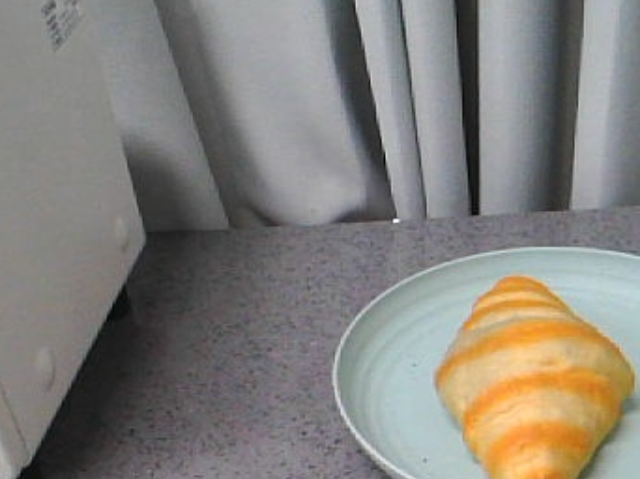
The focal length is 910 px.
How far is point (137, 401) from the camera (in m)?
0.470
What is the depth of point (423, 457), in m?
0.406
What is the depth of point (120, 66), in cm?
55.6
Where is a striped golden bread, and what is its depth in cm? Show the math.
Position in the image: (532, 382)
Endpoints: (456, 336), (594, 451)
Apparent size = sqrt((594 - 456)^2 + (451 - 336)^2) = 180 px
Actual size: about 7.9 cm
Distance from the camera = focal length * actual size / apparent size = 910 * 7.9 / 180 = 39.9 cm
